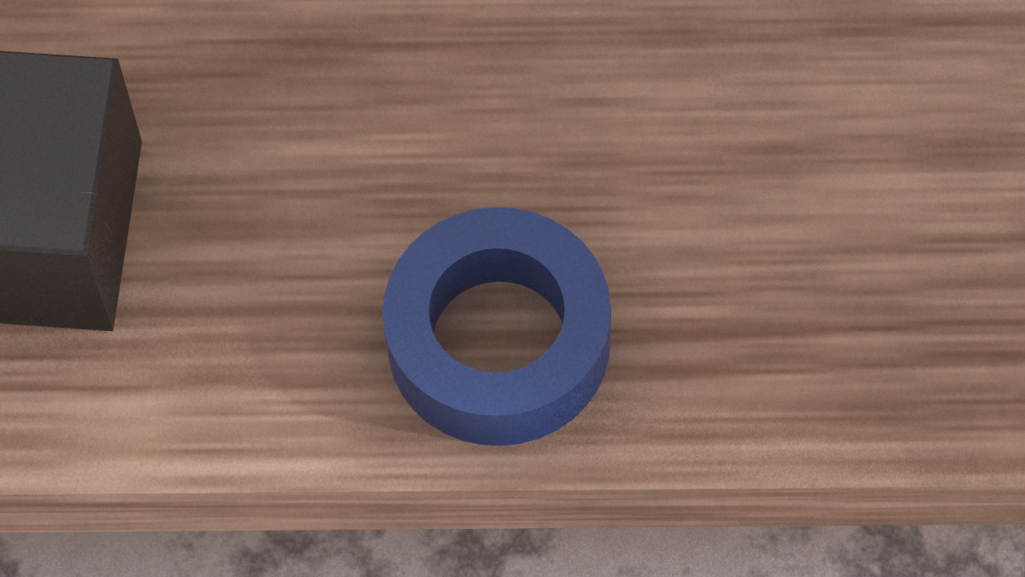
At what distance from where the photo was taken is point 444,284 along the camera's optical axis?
745 mm

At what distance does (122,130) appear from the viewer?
74.9cm

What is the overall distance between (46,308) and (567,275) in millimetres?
125

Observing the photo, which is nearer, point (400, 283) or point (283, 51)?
point (400, 283)

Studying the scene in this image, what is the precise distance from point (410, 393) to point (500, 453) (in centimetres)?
2.6

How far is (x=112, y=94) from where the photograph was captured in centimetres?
73.3

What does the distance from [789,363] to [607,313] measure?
4.8 centimetres

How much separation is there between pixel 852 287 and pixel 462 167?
0.10 metres

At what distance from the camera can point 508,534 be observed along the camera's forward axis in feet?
4.69

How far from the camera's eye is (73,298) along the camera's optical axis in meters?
0.74

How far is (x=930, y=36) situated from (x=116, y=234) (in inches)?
8.24

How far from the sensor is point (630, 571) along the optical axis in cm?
142.1

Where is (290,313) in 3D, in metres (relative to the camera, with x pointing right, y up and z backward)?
(-0.054, -0.006, -0.757)

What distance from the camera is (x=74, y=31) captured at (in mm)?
791

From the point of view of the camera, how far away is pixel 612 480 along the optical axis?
2.418 ft

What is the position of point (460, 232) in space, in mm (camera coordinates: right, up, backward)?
(-13, 13, -743)

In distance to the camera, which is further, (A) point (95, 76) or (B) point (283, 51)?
(B) point (283, 51)

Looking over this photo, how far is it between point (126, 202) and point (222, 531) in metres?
0.69

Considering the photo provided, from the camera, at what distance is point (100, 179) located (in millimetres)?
726

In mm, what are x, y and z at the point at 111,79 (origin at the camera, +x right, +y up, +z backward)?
(-94, 49, -734)
